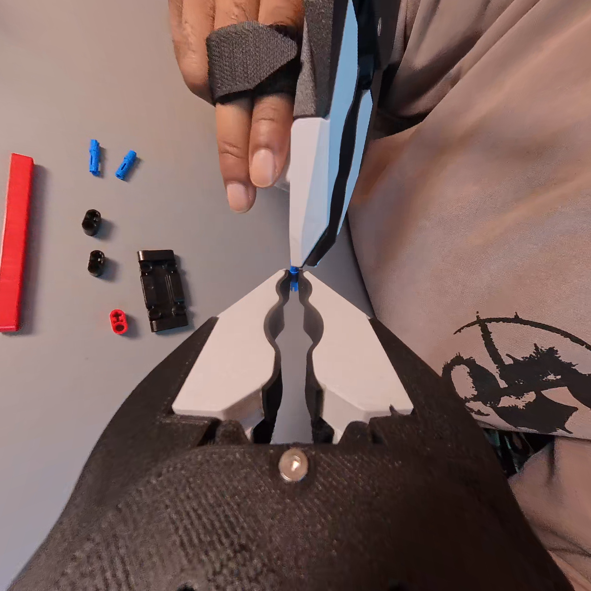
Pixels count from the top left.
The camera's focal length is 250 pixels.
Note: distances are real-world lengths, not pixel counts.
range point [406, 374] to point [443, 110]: 26.3 cm
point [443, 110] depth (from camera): 22.4 cm
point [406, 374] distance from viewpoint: 7.4 cm
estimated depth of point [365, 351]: 8.2 cm
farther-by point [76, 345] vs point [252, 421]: 7.5 cm
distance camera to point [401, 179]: 25.0 cm
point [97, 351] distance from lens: 15.1 cm
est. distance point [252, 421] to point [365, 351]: 4.1 cm
